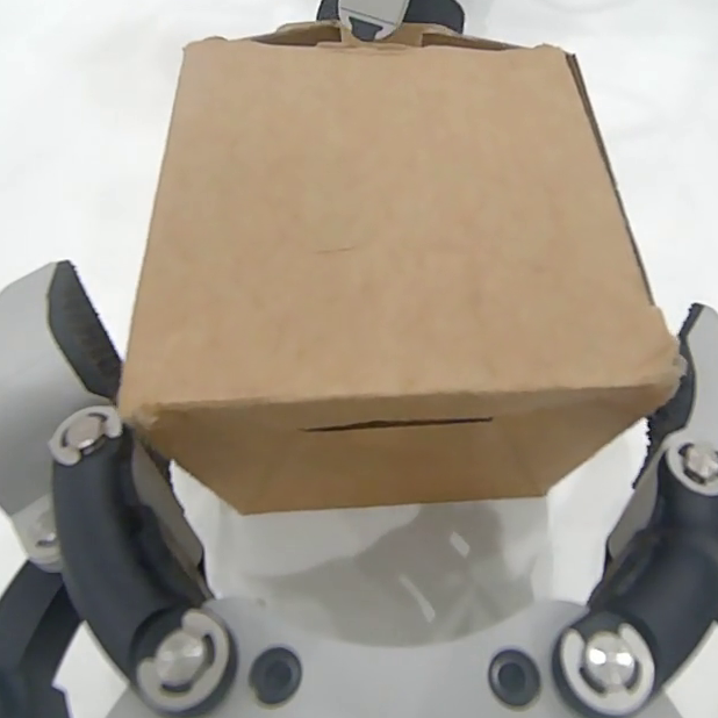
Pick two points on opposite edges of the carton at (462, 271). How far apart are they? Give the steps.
Physical size: about 8.1 cm
Opposite edges: (139, 279), (642, 268)
Apparent size = sqrt((642 - 139)^2 + (279 - 268)^2) = 503 px
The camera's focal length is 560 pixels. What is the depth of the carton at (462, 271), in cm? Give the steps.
Depth = focal length * physical size / apparent size = 560 * 8.1 / 503 = 9.0 cm
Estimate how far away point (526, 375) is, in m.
0.079
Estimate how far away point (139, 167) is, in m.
0.200
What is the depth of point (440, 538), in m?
0.141
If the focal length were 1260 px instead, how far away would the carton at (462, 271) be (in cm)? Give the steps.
Depth = focal length * physical size / apparent size = 1260 * 8.1 / 503 = 20.3 cm
